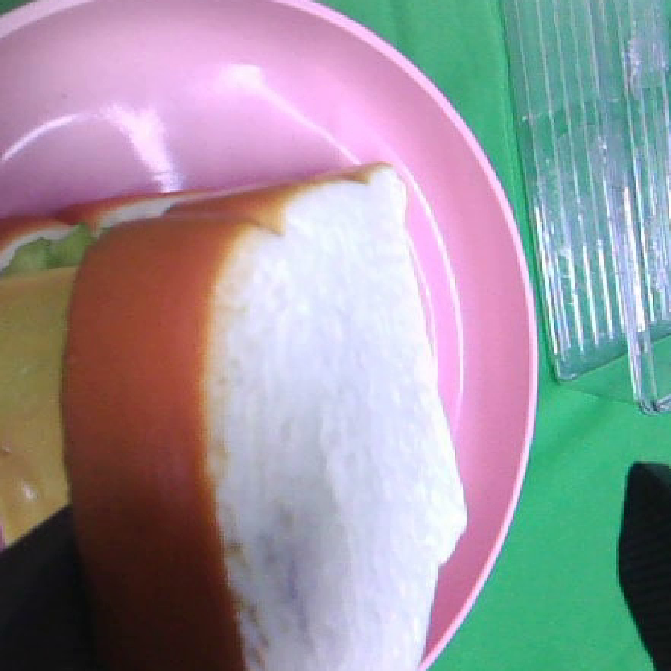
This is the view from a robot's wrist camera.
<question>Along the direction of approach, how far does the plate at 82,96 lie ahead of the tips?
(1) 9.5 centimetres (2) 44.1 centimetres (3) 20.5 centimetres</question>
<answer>1</answer>
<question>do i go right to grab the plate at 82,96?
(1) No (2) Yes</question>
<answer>1</answer>
